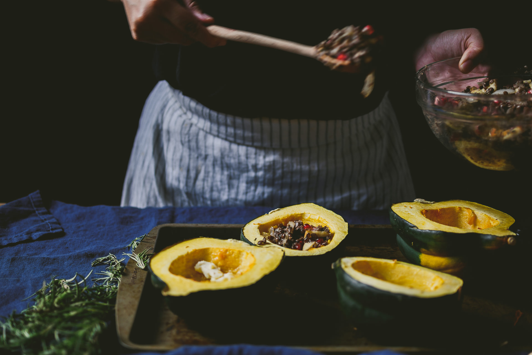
What's the depth to the wooden spoon at (293,50) (cm)?
63
How far does the acorn squash half at (217,253) lie from the point of view of this shot (cm)?
62
Distance from camera: which is greater, point (358,1) or point (98,263)?
point (358,1)
What's the camera's distance to the striped linen apron at (263,159) (cm)?
88
Point (358,1) and the wooden spoon at (293,50): distance (cm)?
24
what depth is point (424,251) at
Report lengths in cm.
63
